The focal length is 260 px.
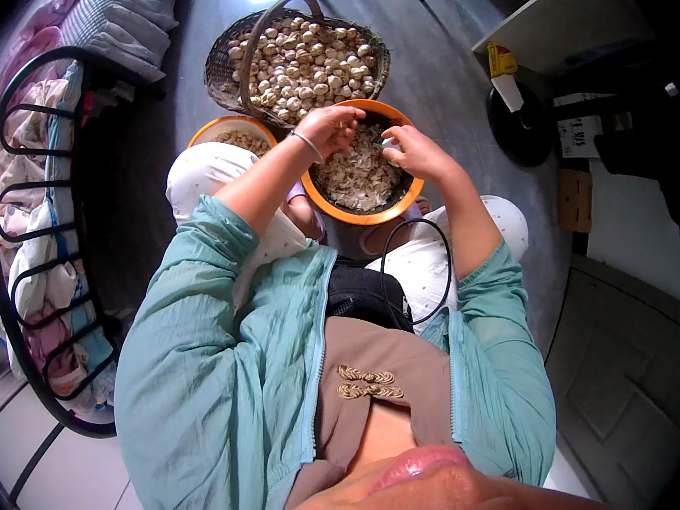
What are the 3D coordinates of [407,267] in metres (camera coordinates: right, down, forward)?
(0.120, 0.021, 0.450)

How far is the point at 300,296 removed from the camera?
0.278m

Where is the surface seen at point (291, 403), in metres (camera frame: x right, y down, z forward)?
(-0.035, 0.107, 0.164)

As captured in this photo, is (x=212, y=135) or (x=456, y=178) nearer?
(x=456, y=178)

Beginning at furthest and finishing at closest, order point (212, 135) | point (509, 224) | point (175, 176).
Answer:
point (212, 135) → point (509, 224) → point (175, 176)

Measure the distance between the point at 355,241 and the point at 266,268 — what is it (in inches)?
17.16

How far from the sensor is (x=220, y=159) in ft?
1.162

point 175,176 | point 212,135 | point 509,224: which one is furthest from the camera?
point 212,135

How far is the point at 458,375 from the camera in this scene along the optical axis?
224mm

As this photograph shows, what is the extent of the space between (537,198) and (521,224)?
630 millimetres

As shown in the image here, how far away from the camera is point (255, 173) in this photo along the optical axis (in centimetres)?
33.7

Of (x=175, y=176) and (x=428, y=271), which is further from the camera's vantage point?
(x=428, y=271)

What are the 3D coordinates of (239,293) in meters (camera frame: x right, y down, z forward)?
(-0.161, 0.061, 0.394)

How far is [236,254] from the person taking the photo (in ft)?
1.063

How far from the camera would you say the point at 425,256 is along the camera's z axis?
0.439 metres

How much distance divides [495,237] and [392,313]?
7.78 inches

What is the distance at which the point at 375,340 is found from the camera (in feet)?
0.911

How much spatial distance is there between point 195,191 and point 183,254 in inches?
4.59

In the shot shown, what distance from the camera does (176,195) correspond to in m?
0.332

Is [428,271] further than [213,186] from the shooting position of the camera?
Yes

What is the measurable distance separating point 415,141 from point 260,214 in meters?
0.251

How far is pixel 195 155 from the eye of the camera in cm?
33.0

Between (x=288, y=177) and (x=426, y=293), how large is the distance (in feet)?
0.958
